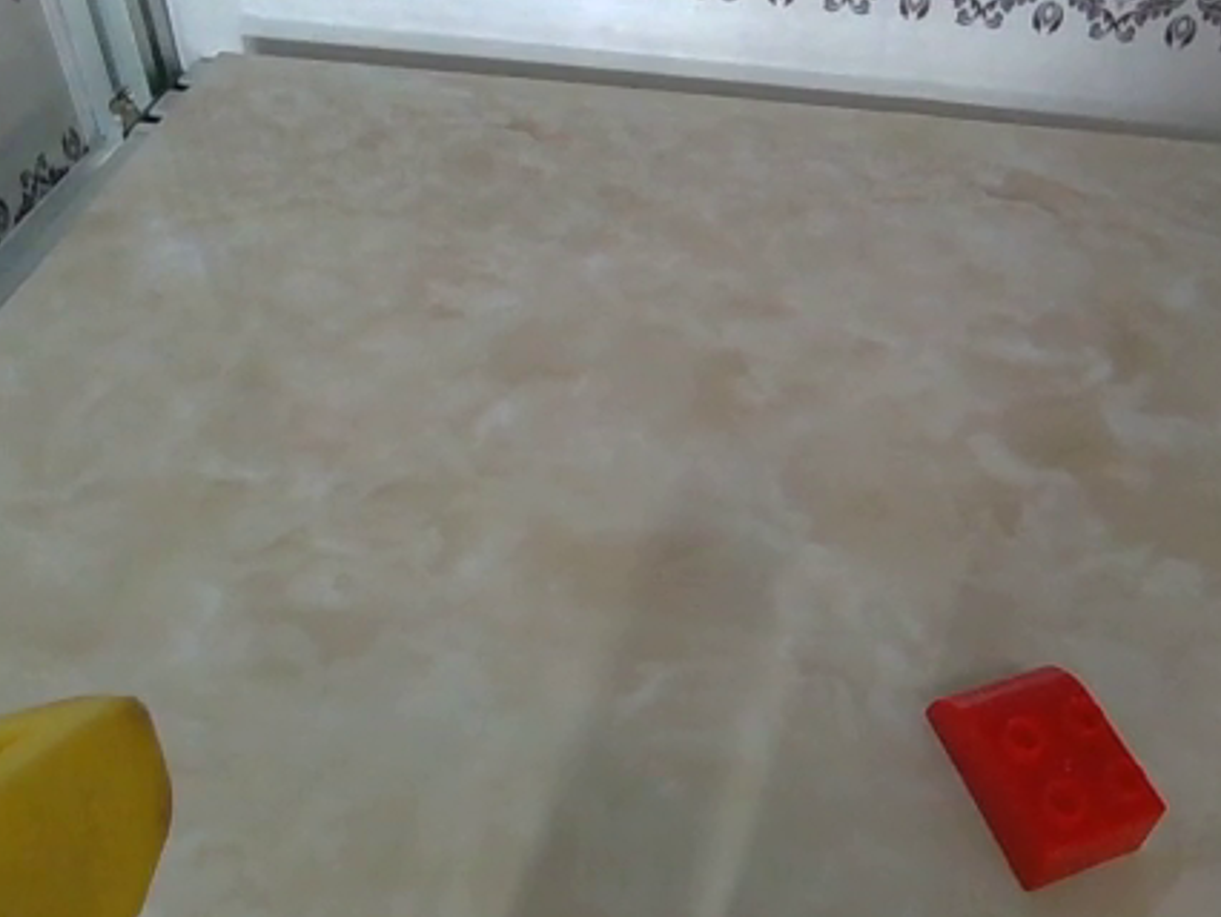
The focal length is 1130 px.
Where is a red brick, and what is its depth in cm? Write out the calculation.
Location: (1047, 772)
Opposite edges: (978, 806), (1113, 730)
Size in the image = √((1113 − 978)² + (806 − 730)²) = 155 px
Physical size ≈ 3.5 cm
Distance from the camera = focal length × physical size ÷ size in the image = 1130 × 3.5 ÷ 155 = 25.5 cm
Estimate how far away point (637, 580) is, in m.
0.308
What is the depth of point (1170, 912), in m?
0.248
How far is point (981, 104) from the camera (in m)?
0.528
